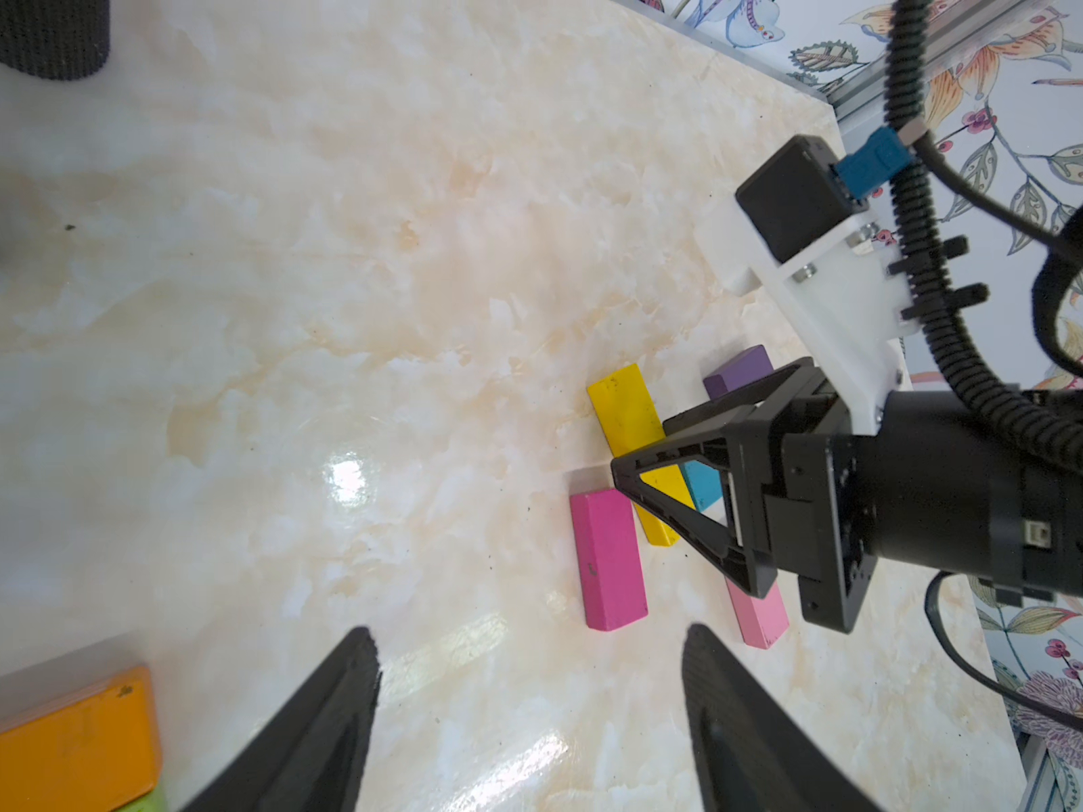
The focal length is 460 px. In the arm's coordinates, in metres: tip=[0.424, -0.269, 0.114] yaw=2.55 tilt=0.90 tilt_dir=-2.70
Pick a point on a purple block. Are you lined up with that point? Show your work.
Purple block: at (748, 365)
Going straight down, the gripper lands at: (393, 597)
Offset right in the image ≈ 0.229 m
Offset up in the image ≈ 0.126 m
Image right, in the arm's axes = (cos(yaw), sin(yaw)) = (cos(2.55), sin(2.55)) = (-0.830, 0.558)
Image up, in the arm's axes = (-sin(yaw), cos(yaw)) = (-0.558, -0.830)
Move = offset right · image right + offset up · image up = 0.229 · (-0.830, 0.558) + 0.126 · (-0.558, -0.830) = (-0.260, 0.023) m
Goal = tip + move = (0.424, -0.269) + (-0.260, 0.023) = (0.164, -0.246) m
Distance to move = √((-0.260)² + 0.023²) = 0.261 m
Lined up (within 0.02 m)? 0.261 ≥ 0.02, so no
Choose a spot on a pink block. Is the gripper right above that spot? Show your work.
Pink block: at (613, 584)
Going straight down, the gripper lands at: (393, 597)
Offset right in the image ≈ 0.102 m
Offset up in the image ≈ 0.000 m
Image right, in the arm's axes = (cos(yaw), sin(yaw)) = (cos(2.55), sin(2.55)) = (-0.830, 0.558)
Image up, in the arm's axes = (-sin(yaw), cos(yaw)) = (-0.558, -0.830)
Move = offset right · image right + offset up · image up = 0.102 · (-0.830, 0.558) + 0.000 · (-0.558, -0.830) = (-0.085, 0.057) m
Goal = tip + move = (0.424, -0.269) + (-0.085, 0.057) = (0.339, -0.212) m
Distance to move = √((-0.085)² + 0.057²) = 0.102 m
Lined up (within 0.02 m)? 0.102 ≥ 0.02, so no
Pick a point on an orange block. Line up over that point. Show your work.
Orange block: at (76, 759)
Going straight down, the gripper lands at: (393, 597)
Offset right in the image ≈ -0.084 m
Offset up in the image ≈ -0.030 m
Image right, in the arm's axes = (cos(yaw), sin(yaw)) = (cos(2.55), sin(2.55)) = (-0.830, 0.558)
Image up, in the arm's axes = (-sin(yaw), cos(yaw)) = (-0.558, -0.830)
Move = offset right · image right + offset up · image up = -0.084 · (-0.830, 0.558) + (-0.030) · (-0.558, -0.830) = (0.086, -0.022) m
Goal = tip + move = (0.424, -0.269) + (0.086, -0.022) = (0.510, -0.291) m
Distance to move = √(0.086² + (-0.022)²) = 0.089 m
Lined up before the move (within 0.02 m)? 0.089 ≥ 0.02, so no
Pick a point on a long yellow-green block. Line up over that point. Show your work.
Long yellow-green block: at (622, 401)
Going straight down, the gripper lands at: (393, 597)
Offset right in the image ≈ 0.111 m
Offset up in the image ≈ 0.086 m
Image right, in the arm's axes = (cos(yaw), sin(yaw)) = (cos(2.55), sin(2.55)) = (-0.830, 0.558)
Image up, in the arm's axes = (-sin(yaw), cos(yaw)) = (-0.558, -0.830)
Move = offset right · image right + offset up · image up = 0.111 · (-0.830, 0.558) + 0.086 · (-0.558, -0.830) = (-0.140, -0.009) m
Goal = tip + move = (0.424, -0.269) + (-0.140, -0.009) = (0.284, -0.278) m
Distance to move = √((-0.140)² + (-0.009)²) = 0.140 m
Lined up before the move (within 0.02 m)? 0.140 ≥ 0.02, so no
